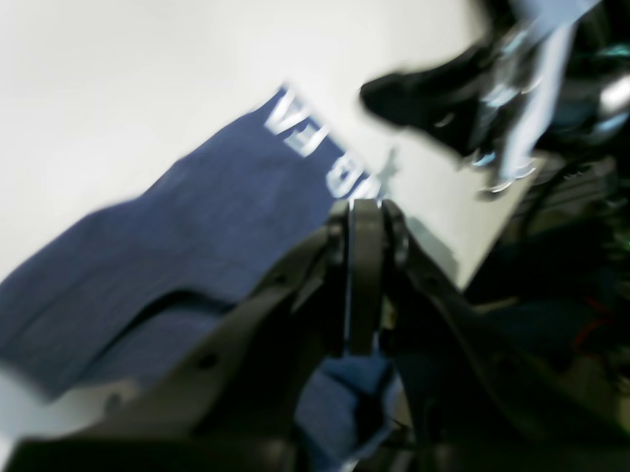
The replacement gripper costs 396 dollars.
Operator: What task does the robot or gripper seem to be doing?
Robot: It seems to be handling or folding a piece of clothing on a flat surface.
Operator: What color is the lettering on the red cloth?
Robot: The cloth is navy blue, with white lettering.
Operator: Taking depth into account, what's the distance between the spot at pixel column 263, row 82 and the shirt at column 197, row 243?
Robot: ~14.0 centimeters
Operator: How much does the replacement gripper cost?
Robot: 396 dollars
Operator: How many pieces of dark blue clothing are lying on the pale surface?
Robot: One
Operator: For this image, determine the depth of the shirt at column 197, row 243.
Robot: ~23.5 centimeters
Operator: The spot at pixel column 197, row 35 — depth?
Robot: ~27.1 centimeters
